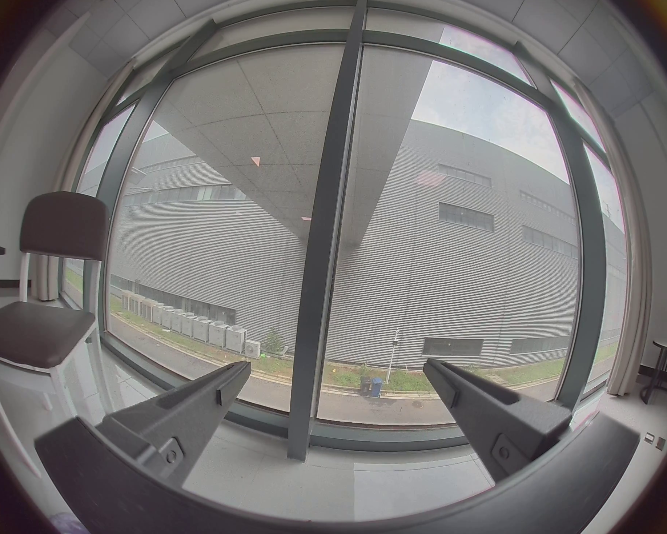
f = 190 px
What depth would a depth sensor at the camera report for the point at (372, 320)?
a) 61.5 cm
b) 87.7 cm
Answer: a
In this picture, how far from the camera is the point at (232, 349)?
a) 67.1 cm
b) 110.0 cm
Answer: a
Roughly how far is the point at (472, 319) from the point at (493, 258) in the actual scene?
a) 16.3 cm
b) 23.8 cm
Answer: b
